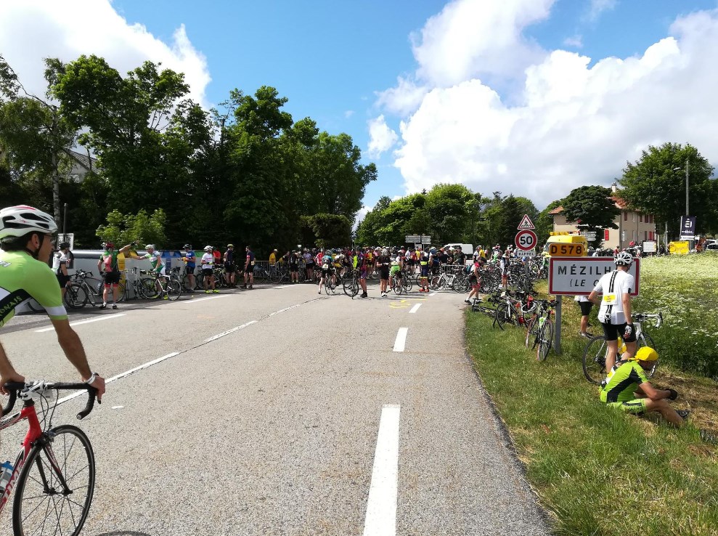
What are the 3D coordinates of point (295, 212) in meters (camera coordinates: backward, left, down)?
(-36.38, 4.59, -3.99)

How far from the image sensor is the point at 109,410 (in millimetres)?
5277

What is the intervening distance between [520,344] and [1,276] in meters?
8.42

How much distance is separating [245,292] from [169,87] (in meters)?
17.7

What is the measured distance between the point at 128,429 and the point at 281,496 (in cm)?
205

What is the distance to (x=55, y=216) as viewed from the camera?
3216 cm

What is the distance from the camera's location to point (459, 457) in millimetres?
4145

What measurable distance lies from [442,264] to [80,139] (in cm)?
2382

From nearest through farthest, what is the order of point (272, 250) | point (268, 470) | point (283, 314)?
point (268, 470), point (283, 314), point (272, 250)

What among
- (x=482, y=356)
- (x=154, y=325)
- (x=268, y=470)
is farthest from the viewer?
(x=154, y=325)

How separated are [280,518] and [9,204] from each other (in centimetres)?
4030

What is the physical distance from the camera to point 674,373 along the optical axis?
26.1 ft

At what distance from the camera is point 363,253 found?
22.9m

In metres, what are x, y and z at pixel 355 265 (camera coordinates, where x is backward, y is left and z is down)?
(-18.50, 0.13, -0.09)

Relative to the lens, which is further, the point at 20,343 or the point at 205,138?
the point at 205,138

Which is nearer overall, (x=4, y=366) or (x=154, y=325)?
(x=4, y=366)

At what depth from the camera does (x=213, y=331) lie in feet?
34.5

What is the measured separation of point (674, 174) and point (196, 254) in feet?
165

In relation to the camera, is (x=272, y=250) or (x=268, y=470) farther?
(x=272, y=250)

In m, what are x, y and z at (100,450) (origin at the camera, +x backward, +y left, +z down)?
(-4.18, 2.13, 1.51)

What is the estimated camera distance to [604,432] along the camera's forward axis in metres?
4.69

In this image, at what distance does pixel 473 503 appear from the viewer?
11.0 ft

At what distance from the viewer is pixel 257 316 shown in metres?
13.0
